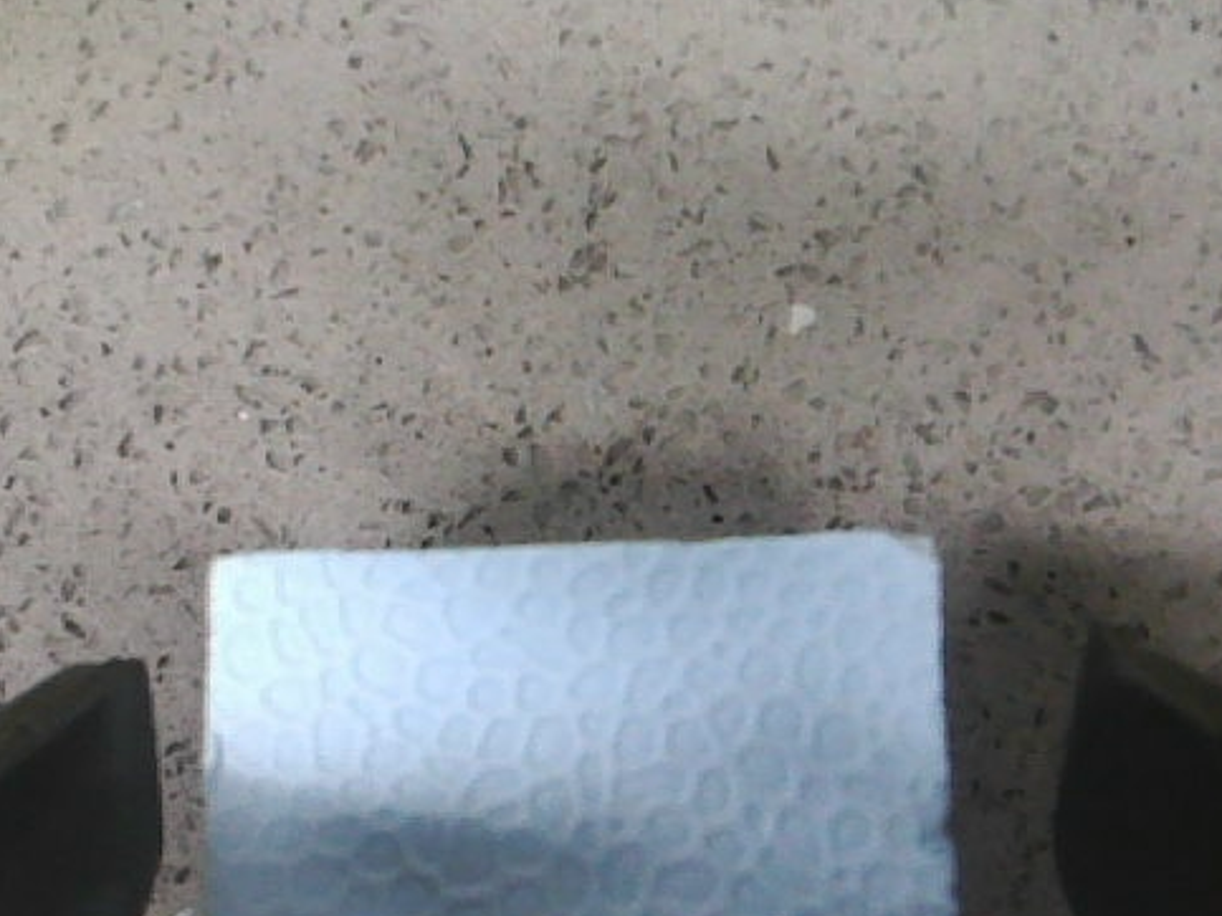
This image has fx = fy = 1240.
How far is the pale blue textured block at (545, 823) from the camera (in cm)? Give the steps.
Real size ≈ 5.7 cm
Opposite edges: (211, 823), (942, 823)
Size in pixels = 942 - 211 = 731 px
Distance from the camera = focal length * real size / size in pixels = 1240 * 5.7 / 731 = 9.7 cm
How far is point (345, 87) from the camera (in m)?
0.175
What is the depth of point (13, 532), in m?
0.166
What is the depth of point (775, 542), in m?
0.100
